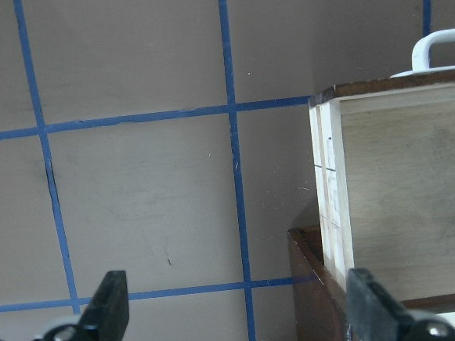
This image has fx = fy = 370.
Query: Which way to the drawer at column 377, row 193 from the tool tip, left or right?
Result: right
Query: Teleop check — nudging the hand 8cm forward, would it still be short of the drawer at column 377, row 193? True or false?
Result: true
